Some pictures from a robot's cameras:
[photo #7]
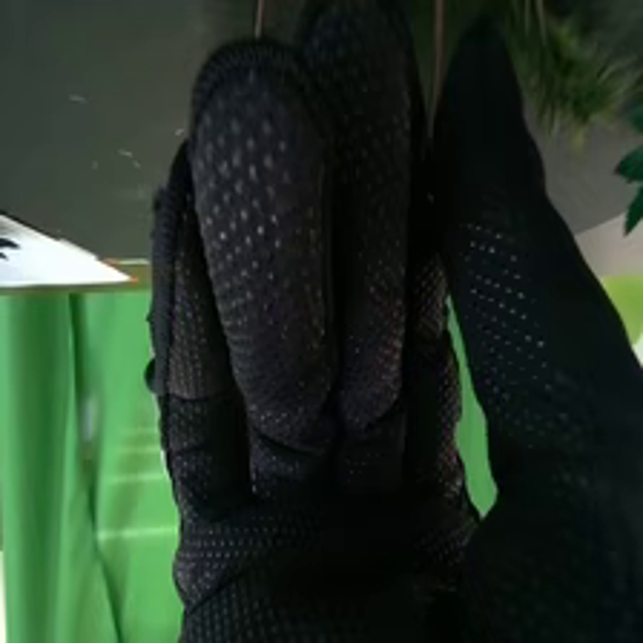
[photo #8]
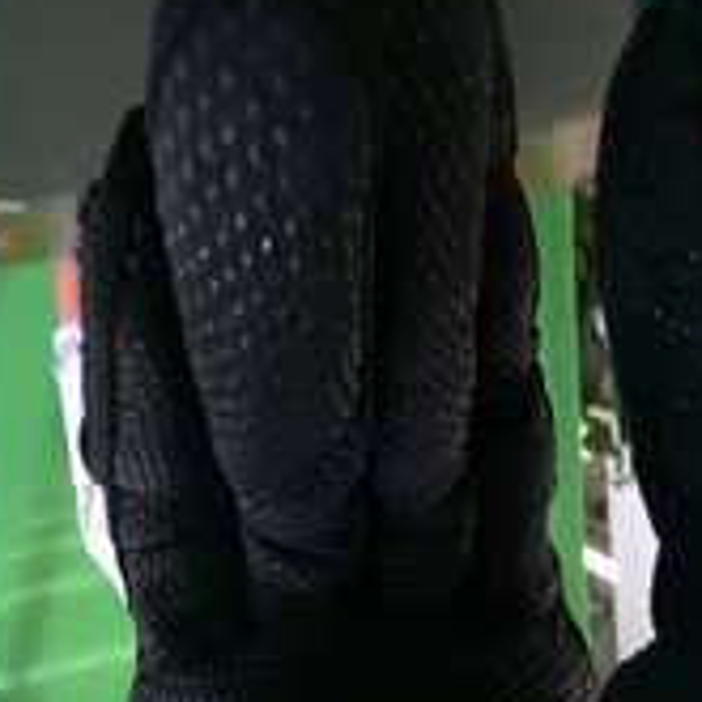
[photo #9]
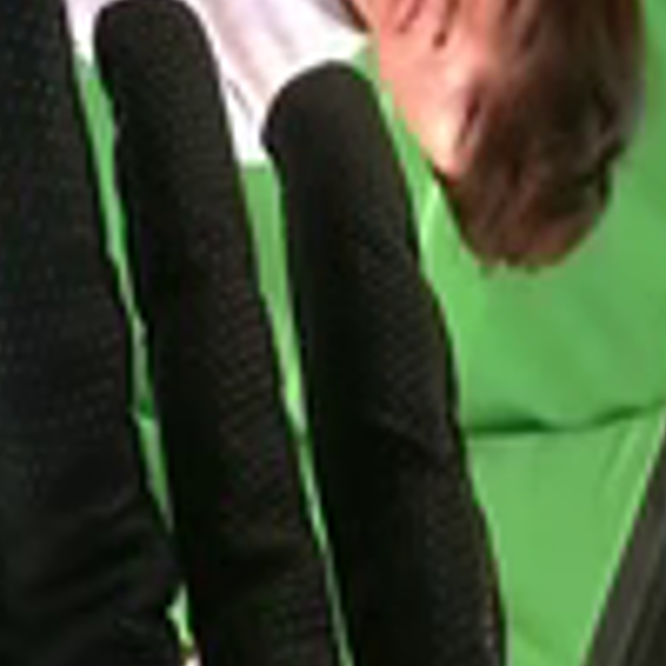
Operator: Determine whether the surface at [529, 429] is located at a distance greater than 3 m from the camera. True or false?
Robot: False.
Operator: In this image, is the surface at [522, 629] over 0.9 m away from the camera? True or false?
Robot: True.
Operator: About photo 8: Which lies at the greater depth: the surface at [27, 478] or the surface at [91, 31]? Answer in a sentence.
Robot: The surface at [27, 478] is further.
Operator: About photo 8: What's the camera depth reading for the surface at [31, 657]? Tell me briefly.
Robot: 1.236 m from the camera.
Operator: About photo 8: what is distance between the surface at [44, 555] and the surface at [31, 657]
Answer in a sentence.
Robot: The distance is about 0.155 m.
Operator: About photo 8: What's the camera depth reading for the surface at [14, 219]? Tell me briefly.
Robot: Depth: 0.305 m.
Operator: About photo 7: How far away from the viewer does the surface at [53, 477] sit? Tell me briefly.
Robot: 1.151 m.
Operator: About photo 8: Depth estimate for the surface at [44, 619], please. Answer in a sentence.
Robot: It's about 1.237 m away.
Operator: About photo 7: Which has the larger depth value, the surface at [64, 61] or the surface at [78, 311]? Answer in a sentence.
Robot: The surface at [78, 311] is farther.
